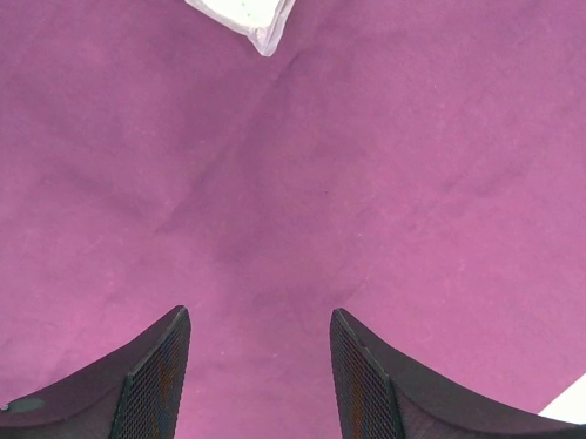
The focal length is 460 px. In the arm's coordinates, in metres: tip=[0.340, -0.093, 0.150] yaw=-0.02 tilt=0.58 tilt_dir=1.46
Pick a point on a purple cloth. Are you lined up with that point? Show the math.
Purple cloth: at (99, 162)
Going straight down, the gripper lands at: (247, 228)
Gap right in the picture ≈ -0.085 m
Gap up in the picture ≈ 0.040 m
Picture right, in the arm's axes = (cos(yaw), sin(yaw)) = (cos(-0.02), sin(-0.02)) = (1.000, -0.020)
Picture up, in the arm's axes = (-sin(yaw), cos(yaw)) = (0.020, 1.000)
Move = gap right · picture right + gap up · picture up = -0.085 · (1.000, -0.020) + 0.040 · (0.020, 1.000) = (-0.084, 0.042) m
Target = tip + move = (0.340, -0.093) + (-0.084, 0.042) = (0.256, -0.051) m
Length of the move = √((-0.084)² + 0.042²) = 0.094 m
Lined up (within 0.02 m)? 0.094 ≥ 0.02, so no
